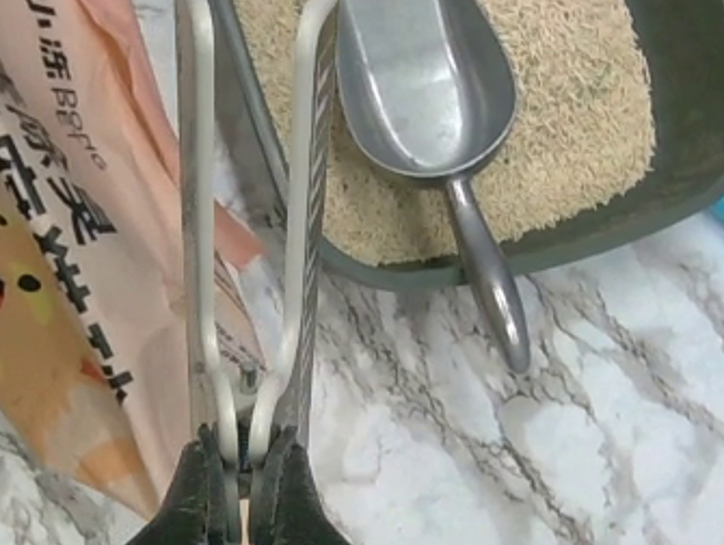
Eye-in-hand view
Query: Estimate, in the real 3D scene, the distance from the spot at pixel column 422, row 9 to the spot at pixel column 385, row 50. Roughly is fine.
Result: 1 inch
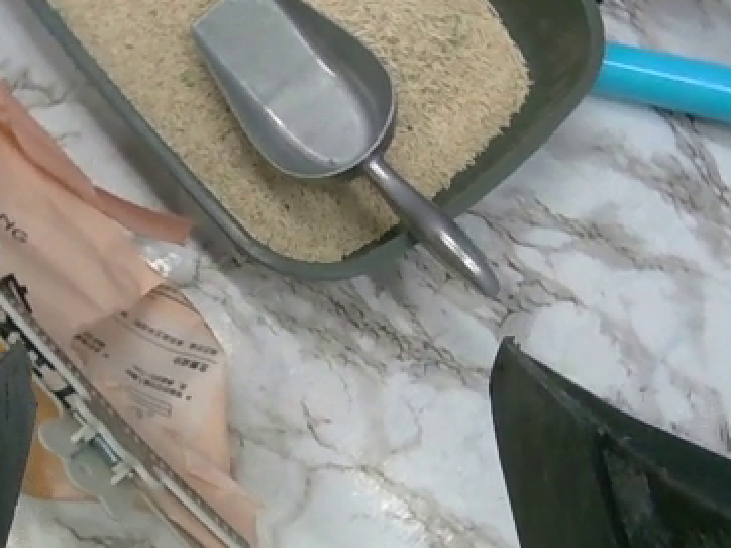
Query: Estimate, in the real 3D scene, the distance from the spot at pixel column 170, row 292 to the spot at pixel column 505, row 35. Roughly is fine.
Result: 11 inches
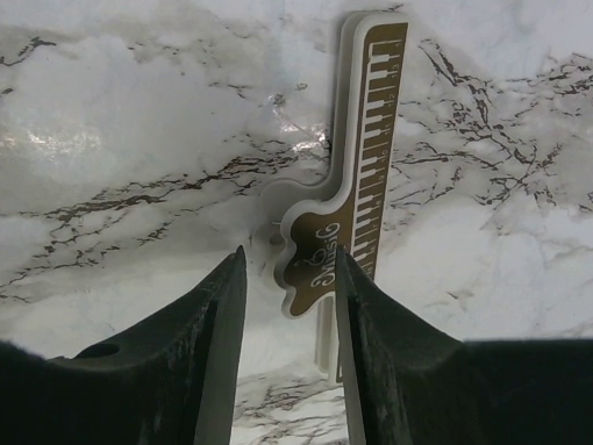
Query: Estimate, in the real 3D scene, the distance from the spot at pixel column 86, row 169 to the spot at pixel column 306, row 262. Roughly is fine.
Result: 3 inches
